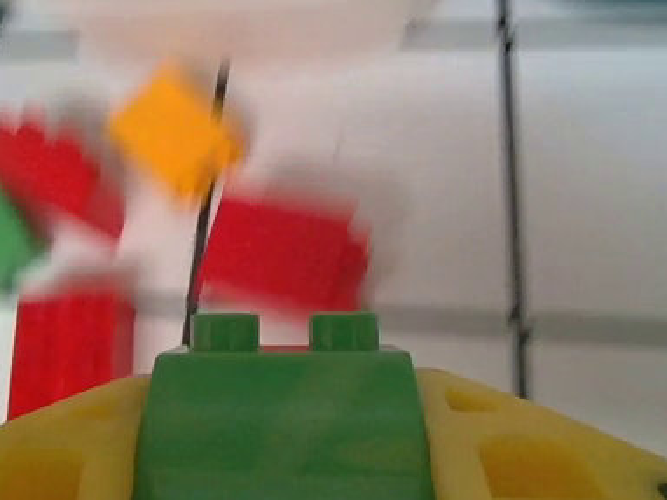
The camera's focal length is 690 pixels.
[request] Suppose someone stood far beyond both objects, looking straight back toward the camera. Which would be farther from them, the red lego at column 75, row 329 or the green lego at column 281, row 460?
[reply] the green lego
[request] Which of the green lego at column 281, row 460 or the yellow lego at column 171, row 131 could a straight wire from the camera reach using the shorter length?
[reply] the green lego
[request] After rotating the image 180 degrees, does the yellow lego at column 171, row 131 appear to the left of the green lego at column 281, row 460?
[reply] no
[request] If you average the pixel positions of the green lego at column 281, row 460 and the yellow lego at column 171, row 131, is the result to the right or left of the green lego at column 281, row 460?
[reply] left
